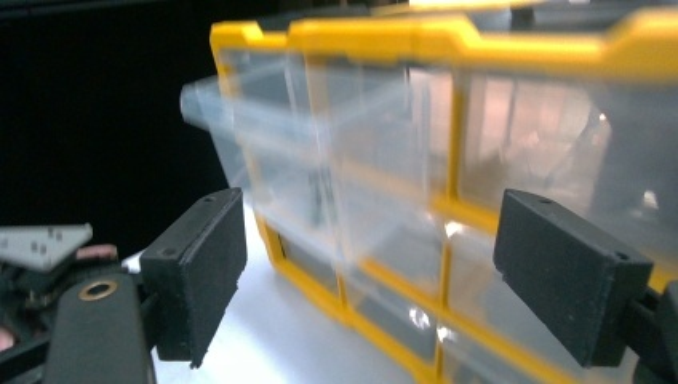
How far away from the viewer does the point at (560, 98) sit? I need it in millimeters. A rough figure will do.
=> 146 mm
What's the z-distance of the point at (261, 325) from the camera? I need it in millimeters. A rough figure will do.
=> 414 mm
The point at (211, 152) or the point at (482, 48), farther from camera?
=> The point at (211, 152)
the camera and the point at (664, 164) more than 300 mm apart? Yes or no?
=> No
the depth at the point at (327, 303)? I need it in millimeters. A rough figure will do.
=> 403 mm
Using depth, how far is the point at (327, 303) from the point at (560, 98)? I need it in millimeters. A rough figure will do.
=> 326 mm
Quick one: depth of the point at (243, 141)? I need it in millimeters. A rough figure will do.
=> 160 mm
